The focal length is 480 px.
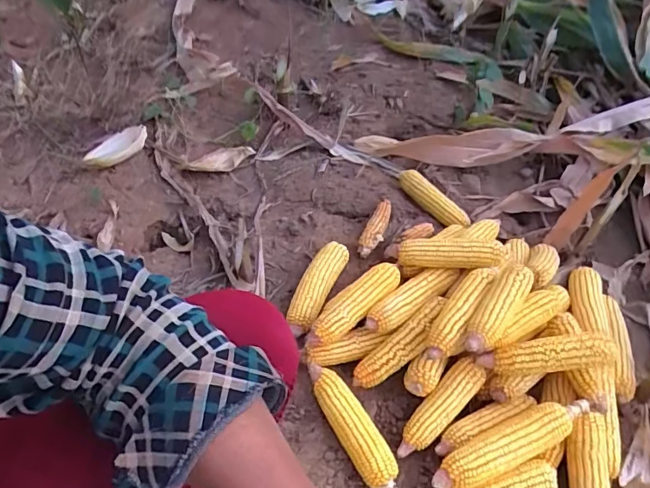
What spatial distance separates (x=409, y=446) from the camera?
0.733 m

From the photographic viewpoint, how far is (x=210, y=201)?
3.817 feet

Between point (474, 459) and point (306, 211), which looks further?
point (306, 211)

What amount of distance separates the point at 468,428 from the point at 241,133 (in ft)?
3.206

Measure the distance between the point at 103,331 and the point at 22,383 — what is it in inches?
2.35

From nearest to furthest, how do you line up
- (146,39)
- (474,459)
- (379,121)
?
(474,459) < (379,121) < (146,39)

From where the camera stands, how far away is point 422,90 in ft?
5.428

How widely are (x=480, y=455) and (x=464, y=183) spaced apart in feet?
2.346

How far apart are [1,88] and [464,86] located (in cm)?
137.9

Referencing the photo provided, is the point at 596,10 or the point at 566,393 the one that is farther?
the point at 596,10

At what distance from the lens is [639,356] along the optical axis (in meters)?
0.942

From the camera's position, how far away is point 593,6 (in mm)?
1332

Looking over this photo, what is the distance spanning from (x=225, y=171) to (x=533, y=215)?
778 millimetres

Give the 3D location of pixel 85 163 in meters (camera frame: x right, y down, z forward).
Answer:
(-0.571, -0.193, 1.162)

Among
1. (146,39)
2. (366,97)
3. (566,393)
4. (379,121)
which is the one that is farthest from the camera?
(146,39)

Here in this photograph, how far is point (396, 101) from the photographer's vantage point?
1558mm

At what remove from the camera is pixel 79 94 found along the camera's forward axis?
128.4 cm

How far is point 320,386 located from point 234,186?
0.639 m

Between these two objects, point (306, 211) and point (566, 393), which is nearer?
point (566, 393)

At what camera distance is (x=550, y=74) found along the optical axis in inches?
58.49

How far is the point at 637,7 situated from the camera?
4.999 feet

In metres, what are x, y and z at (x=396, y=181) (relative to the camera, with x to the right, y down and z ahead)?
(0.183, -0.160, 1.221)

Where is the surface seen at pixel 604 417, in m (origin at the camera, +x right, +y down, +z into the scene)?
(0.433, 0.268, 0.730)
